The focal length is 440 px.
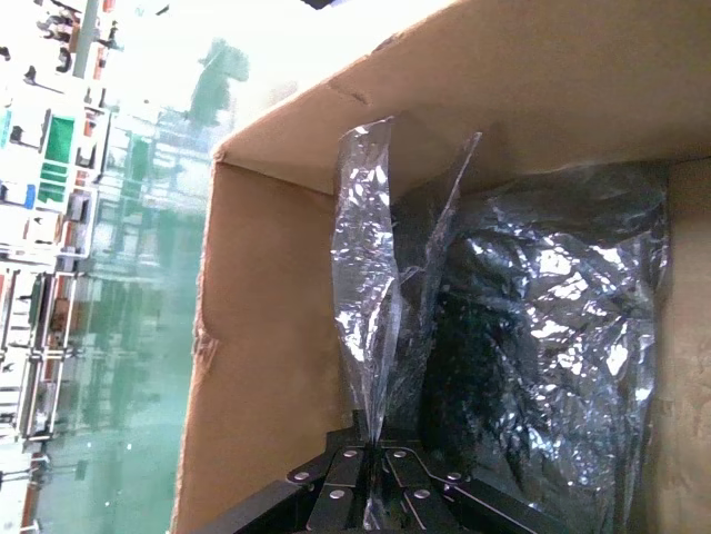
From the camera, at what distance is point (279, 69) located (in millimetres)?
556

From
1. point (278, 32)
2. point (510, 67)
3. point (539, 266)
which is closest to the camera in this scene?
point (510, 67)

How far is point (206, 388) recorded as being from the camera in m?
0.23

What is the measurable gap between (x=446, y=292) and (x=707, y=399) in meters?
0.14

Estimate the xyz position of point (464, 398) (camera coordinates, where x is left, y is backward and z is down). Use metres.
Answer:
(-0.065, -0.252, 0.077)

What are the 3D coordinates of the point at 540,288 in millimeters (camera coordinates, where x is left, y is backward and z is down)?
(-99, -229, 13)

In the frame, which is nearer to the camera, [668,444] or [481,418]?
[668,444]

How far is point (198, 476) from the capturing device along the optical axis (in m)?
0.23

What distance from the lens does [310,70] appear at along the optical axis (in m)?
0.49

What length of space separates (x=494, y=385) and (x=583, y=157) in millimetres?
127

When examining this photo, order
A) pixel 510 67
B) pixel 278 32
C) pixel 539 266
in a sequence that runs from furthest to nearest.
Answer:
1. pixel 278 32
2. pixel 539 266
3. pixel 510 67

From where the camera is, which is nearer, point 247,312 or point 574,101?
point 574,101

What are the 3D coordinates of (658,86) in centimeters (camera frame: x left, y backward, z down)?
(-10.9, -15.3, -6.3)

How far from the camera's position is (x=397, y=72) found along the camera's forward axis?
161 mm

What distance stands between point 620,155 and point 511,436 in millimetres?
150

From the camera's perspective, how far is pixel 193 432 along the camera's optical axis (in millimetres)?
230

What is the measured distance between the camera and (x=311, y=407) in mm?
280

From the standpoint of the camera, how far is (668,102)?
0.532 feet

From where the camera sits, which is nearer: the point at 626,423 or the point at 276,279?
the point at 626,423

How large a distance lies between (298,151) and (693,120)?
17.6 centimetres

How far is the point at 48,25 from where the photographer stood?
372.0 cm

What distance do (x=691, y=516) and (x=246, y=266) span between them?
0.24 metres

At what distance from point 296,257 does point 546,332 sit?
5.92 inches
